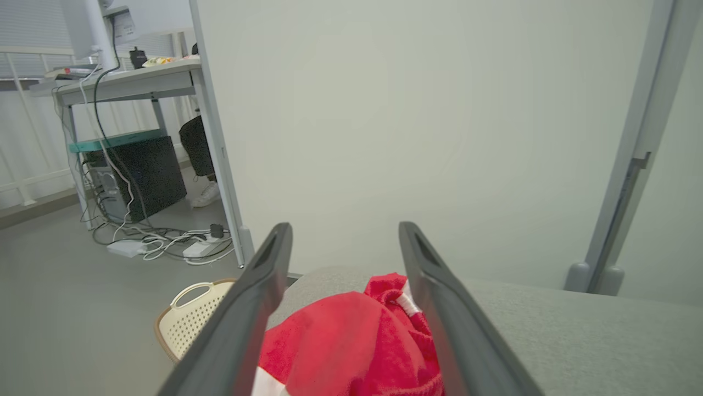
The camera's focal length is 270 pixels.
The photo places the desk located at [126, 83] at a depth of 37.3 inches.
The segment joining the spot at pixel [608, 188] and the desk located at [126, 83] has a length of 59.4 inches.
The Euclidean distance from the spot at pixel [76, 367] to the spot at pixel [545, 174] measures 50.8 inches.
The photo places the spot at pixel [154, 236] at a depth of 53.9 inches.
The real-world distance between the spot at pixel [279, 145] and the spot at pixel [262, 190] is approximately 6.5 inches.
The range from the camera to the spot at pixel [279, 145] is 30.5 inches.
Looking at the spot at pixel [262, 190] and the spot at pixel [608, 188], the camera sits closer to the spot at pixel [608, 188].
